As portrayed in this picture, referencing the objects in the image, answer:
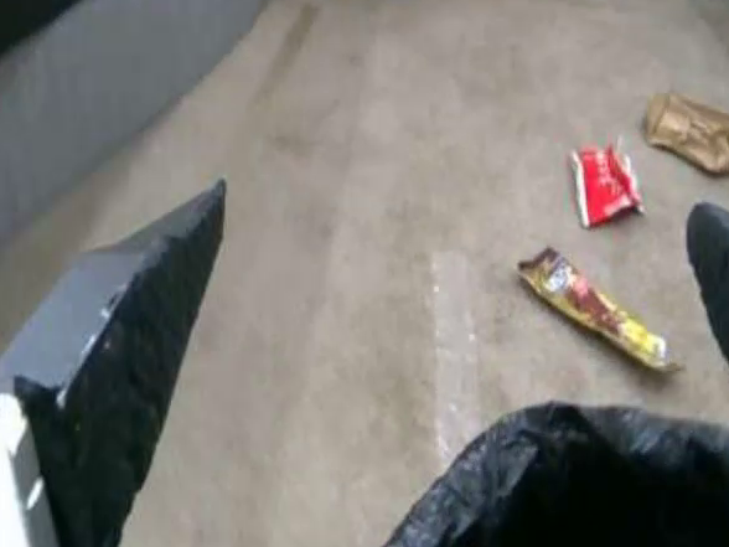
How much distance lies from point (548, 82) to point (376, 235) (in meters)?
0.541

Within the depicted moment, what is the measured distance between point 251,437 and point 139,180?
410 millimetres

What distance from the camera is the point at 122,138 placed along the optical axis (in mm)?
928

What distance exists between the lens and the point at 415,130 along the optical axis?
3.313ft

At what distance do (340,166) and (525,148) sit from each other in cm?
31.1

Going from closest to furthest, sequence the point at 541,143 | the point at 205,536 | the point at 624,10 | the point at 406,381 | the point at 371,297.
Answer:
the point at 205,536
the point at 406,381
the point at 371,297
the point at 541,143
the point at 624,10

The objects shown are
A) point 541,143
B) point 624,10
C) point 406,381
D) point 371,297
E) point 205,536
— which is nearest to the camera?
point 205,536

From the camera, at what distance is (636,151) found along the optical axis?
99.0 centimetres

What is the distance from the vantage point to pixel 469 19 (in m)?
1.365

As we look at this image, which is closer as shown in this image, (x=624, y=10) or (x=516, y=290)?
(x=516, y=290)

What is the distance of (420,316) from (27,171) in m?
0.512

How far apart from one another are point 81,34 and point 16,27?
4.61 inches

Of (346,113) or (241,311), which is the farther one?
(346,113)

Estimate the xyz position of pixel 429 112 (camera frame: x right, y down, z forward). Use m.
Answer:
(0.117, -0.216, 1.059)

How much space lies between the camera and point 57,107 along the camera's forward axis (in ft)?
2.629

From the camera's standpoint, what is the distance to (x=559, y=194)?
899 millimetres

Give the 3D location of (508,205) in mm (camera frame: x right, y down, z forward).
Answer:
(214, -76, 875)

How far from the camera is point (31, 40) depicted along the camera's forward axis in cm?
73.3

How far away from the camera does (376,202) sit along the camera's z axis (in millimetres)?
870

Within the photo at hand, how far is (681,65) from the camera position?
1237mm

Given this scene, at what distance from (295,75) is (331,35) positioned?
0.180m

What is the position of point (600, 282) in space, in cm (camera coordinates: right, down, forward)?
(30.8, 0.9, 76.6)

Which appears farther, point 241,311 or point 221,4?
point 221,4
